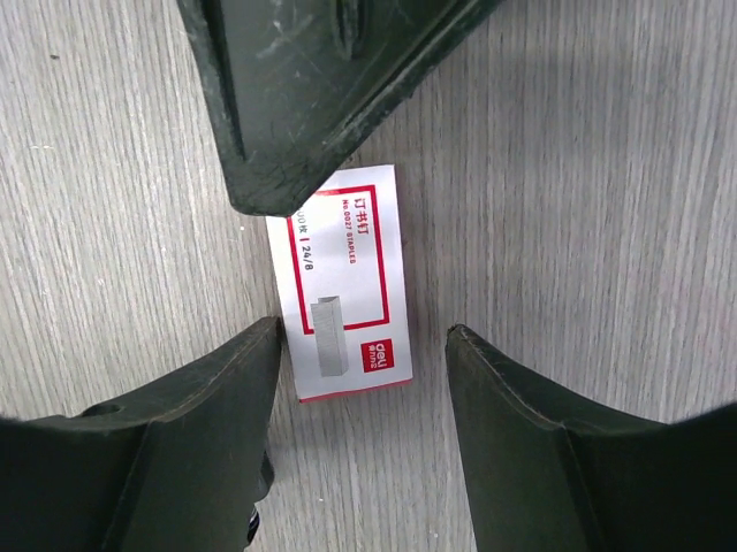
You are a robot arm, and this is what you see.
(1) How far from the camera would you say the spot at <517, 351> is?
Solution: 6.3 in.
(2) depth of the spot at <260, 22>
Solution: 2.5 in.
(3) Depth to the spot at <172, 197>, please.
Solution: 5.5 in.
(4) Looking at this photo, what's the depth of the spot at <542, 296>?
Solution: 6.1 in.
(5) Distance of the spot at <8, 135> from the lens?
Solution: 5.2 in.
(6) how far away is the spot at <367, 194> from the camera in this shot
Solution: 5.3 in.
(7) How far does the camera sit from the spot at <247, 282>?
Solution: 5.8 in.
